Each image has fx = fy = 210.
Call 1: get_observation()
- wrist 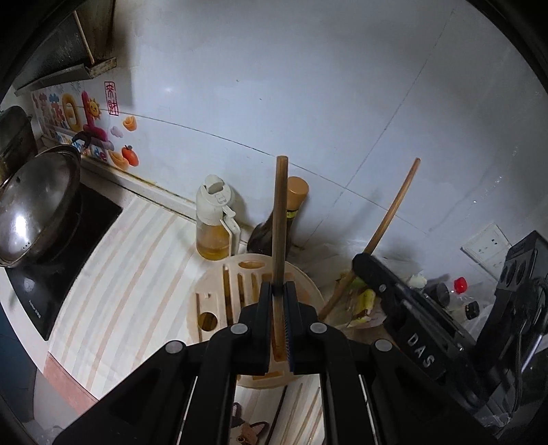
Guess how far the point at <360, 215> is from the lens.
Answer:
31.0 cm
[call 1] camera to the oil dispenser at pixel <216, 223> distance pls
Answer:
31.3 cm
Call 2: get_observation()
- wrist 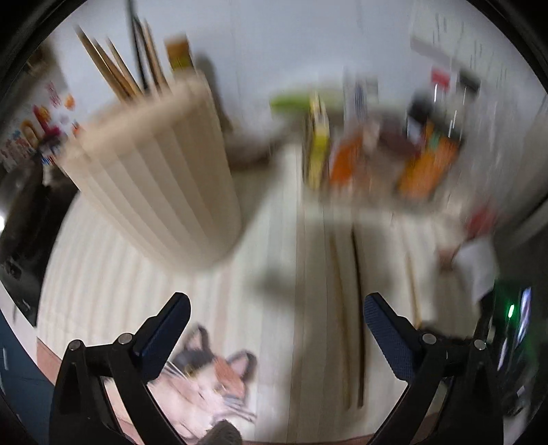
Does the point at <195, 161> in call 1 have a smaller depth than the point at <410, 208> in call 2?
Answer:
No
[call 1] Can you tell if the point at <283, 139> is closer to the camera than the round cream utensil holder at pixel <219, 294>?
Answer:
No
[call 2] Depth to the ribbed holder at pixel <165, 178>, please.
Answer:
12.8 cm
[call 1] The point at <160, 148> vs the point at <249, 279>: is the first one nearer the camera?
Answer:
No
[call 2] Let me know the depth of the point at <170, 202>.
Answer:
14.7 cm
